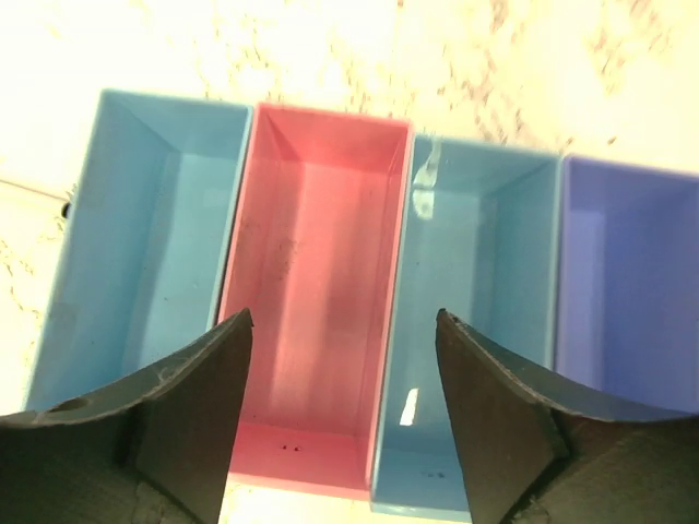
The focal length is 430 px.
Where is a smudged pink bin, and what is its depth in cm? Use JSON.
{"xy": [317, 231], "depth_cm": 26.0}
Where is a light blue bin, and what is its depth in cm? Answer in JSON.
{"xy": [478, 242], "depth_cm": 26.5}
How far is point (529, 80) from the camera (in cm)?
28.7
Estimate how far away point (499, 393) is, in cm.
9.1
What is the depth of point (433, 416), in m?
0.25
